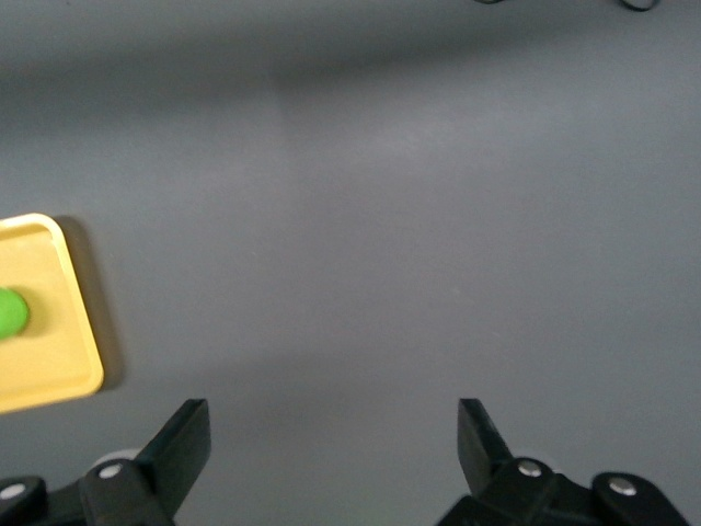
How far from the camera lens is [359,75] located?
1.875 ft

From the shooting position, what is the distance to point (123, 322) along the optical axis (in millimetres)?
619

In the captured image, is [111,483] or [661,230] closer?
[111,483]

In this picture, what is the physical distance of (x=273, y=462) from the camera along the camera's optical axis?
0.64 meters

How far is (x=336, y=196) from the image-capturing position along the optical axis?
591 millimetres

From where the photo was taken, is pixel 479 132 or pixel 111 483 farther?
pixel 479 132

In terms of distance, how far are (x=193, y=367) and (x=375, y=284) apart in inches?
11.66

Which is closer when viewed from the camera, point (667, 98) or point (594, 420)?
point (667, 98)

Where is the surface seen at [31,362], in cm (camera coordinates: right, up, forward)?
(-48.4, -14.6, 63.0)

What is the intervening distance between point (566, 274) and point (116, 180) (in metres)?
0.65

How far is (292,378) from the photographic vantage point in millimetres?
624

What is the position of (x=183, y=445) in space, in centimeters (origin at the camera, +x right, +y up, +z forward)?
(-5.3, -5.6, 13.0)

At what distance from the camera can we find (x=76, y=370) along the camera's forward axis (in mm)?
629

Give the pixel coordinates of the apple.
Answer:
[12,313]

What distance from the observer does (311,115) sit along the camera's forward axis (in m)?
0.58

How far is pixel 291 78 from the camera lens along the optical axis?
0.57m

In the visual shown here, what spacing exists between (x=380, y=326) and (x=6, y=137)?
0.59 meters

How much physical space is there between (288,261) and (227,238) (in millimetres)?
93
